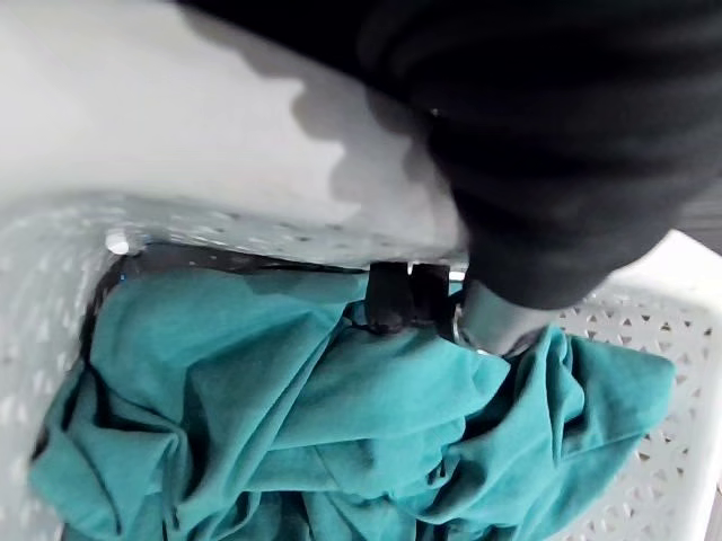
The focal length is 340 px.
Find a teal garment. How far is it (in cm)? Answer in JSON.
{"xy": [234, 411], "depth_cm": 11.4}
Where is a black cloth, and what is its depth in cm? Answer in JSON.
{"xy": [575, 112], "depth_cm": 4.1}
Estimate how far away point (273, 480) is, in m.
0.127
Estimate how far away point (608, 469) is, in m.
0.158
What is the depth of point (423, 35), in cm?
4.5
